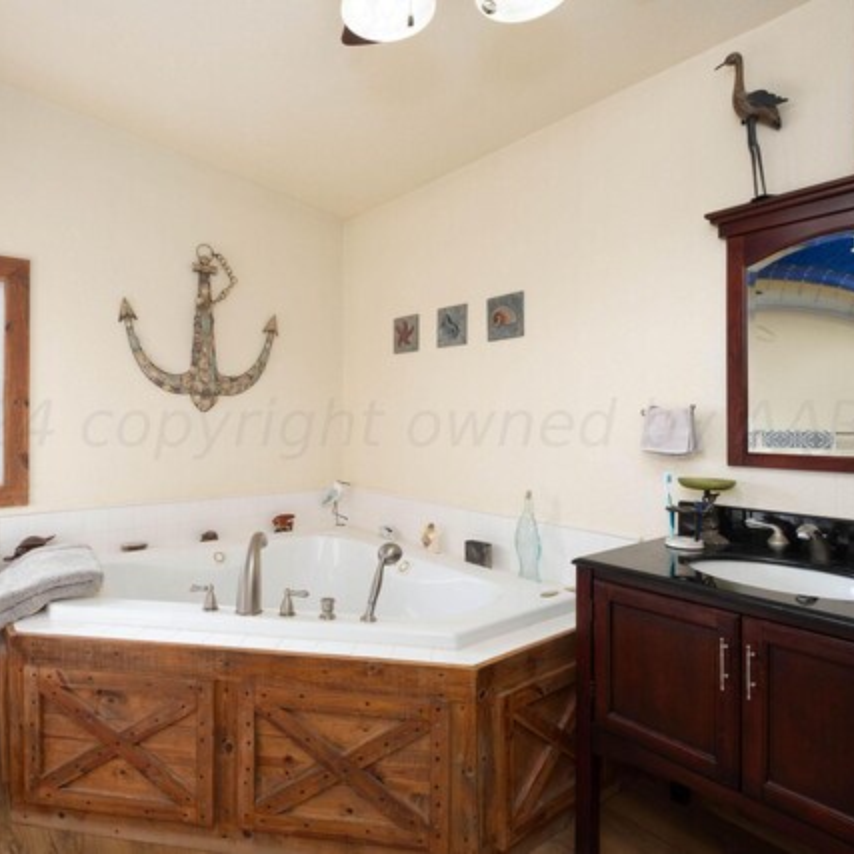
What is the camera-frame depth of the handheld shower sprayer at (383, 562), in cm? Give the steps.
Edge pixels: (393, 541), (373, 622)
Actual size across the line of sight ≈ 32.2 cm
Size in the image = √((393 - 373)² + (622 - 541)²) = 83 px
Focal length ≈ 570 px
Distance = focal length × actual size / size in the image = 570 × 32.2 / 83 = 221.1 cm
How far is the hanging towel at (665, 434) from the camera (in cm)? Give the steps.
Edge pixels: (641, 432), (695, 432)
Actual size across the line of sight ≈ 19.5 cm
Size in the image = 695 - 641 = 54 px
Distance = focal length × actual size / size in the image = 570 × 19.5 / 54 = 205.8 cm
